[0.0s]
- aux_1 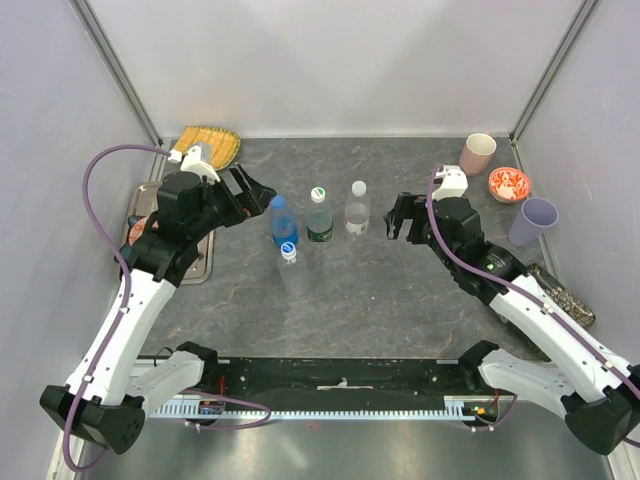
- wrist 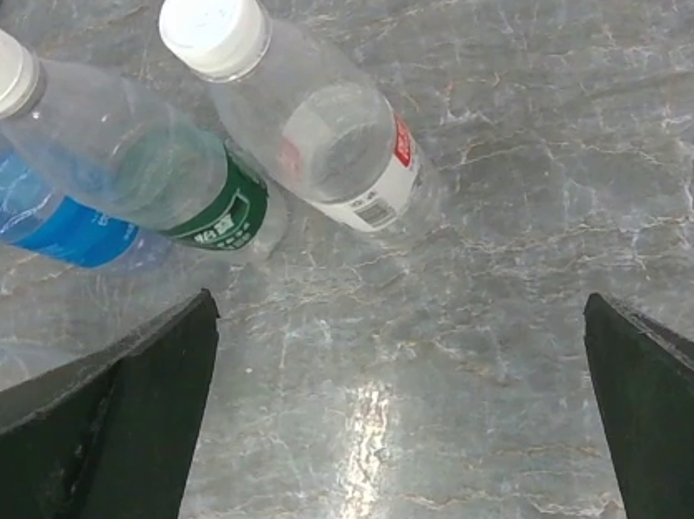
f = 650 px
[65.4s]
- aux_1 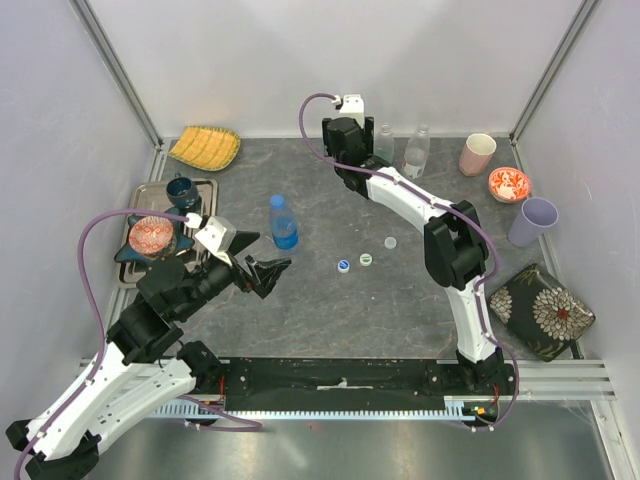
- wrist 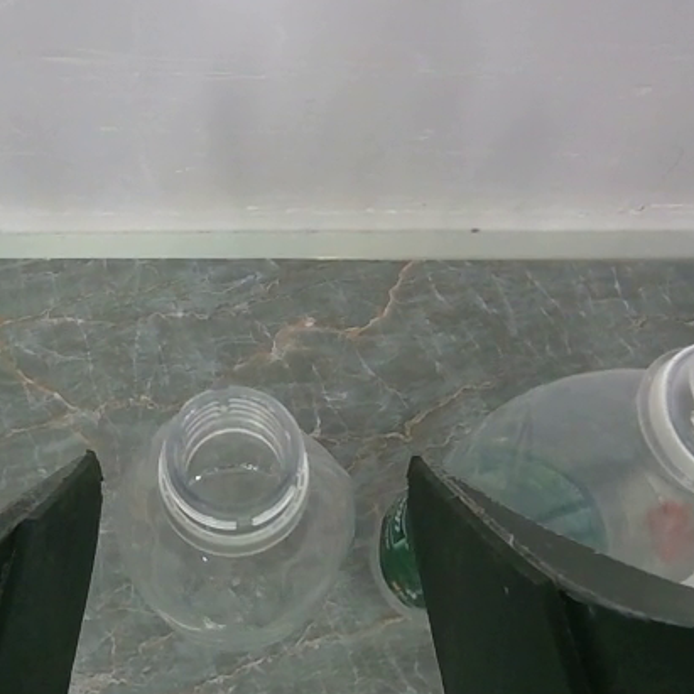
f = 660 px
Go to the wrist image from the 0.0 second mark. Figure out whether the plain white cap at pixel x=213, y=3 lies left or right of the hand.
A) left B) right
A
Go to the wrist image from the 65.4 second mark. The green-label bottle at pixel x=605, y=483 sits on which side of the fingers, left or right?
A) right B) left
A
